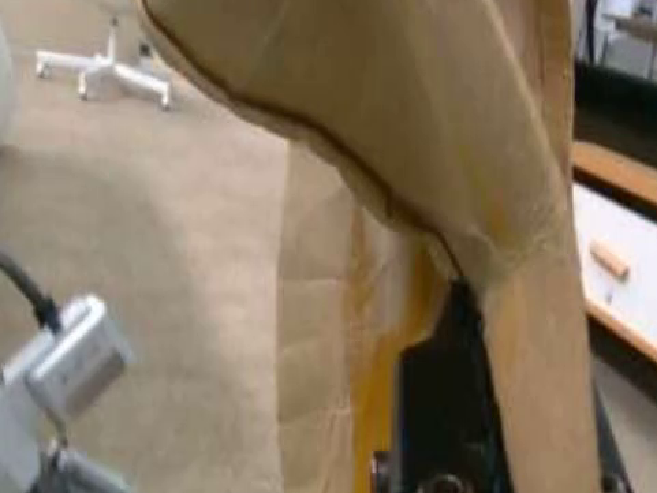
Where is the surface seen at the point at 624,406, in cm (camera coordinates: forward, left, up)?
(144.8, -68.6, -27.5)

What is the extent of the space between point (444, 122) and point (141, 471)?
973 millimetres

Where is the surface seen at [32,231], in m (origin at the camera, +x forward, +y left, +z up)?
(1.717, 0.703, 0.021)

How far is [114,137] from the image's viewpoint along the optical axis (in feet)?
8.738

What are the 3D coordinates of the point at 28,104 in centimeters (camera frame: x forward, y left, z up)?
(284.2, 116.2, 40.8)

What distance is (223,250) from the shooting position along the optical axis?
1863 millimetres

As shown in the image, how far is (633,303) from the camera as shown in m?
1.379

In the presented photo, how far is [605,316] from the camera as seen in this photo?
1442 mm

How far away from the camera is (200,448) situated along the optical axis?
3.512ft

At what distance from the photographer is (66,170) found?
2198mm

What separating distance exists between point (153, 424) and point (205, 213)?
1019 millimetres

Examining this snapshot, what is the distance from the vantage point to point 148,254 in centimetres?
172.4

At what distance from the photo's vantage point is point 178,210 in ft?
6.764

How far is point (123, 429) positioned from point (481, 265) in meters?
1.052

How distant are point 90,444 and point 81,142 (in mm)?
1612

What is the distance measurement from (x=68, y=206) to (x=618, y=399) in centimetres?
148.0

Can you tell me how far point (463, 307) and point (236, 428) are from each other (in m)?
1.056

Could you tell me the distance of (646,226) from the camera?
1.373 m
